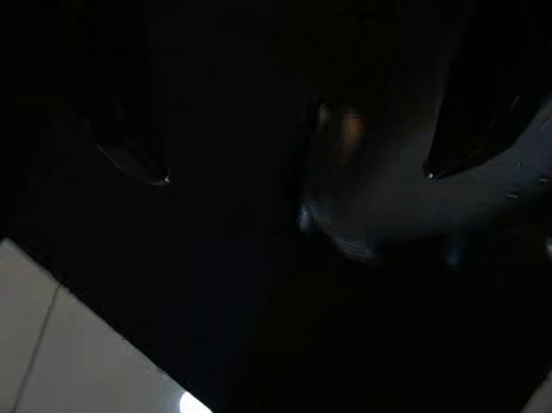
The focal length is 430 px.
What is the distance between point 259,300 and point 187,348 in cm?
12.4

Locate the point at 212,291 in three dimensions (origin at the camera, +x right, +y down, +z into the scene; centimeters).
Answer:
(-9.0, 12.4, 61.7)

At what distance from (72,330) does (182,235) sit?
0.205 m

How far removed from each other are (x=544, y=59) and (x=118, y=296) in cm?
62.2

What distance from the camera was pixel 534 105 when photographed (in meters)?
0.078

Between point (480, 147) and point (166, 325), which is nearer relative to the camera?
point (480, 147)

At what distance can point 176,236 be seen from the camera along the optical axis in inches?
24.59

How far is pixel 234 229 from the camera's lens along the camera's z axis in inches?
24.71

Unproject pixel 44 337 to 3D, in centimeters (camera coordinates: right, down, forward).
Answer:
(-32.6, 18.5, 58.8)

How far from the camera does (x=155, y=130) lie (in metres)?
0.094

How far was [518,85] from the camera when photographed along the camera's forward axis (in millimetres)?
75

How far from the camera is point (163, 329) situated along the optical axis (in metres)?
0.609

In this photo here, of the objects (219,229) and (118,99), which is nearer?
(118,99)

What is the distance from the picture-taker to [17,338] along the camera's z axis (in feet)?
1.913

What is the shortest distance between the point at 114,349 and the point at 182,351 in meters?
0.095

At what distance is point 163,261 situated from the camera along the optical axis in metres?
0.619

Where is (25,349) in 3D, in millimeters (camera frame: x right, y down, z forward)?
(-350, 200, 582)

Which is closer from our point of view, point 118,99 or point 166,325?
point 118,99

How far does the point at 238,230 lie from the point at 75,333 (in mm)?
272

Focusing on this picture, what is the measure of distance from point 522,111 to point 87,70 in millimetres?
75

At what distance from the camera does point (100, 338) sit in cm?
59.6
